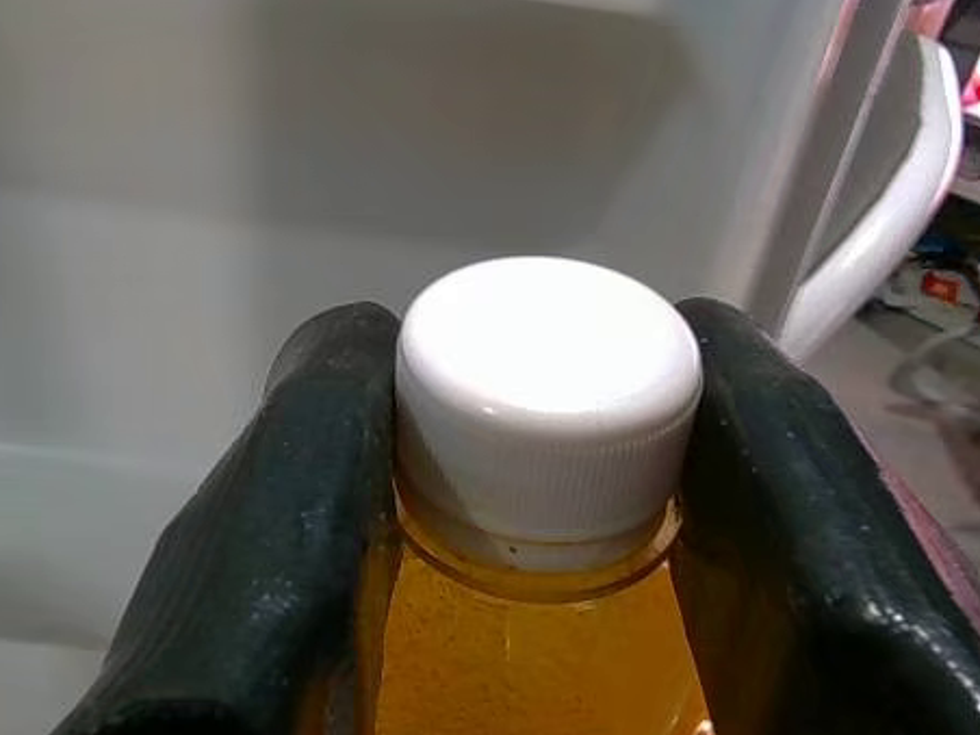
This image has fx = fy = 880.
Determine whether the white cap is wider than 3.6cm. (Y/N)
N.
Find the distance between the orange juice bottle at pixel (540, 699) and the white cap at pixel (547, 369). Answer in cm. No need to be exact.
4cm.
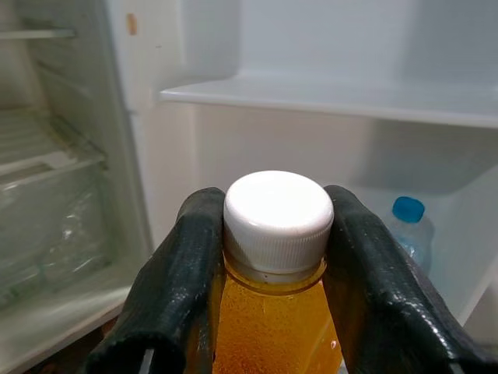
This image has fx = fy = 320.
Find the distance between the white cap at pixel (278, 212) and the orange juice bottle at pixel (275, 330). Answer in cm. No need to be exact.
4cm.
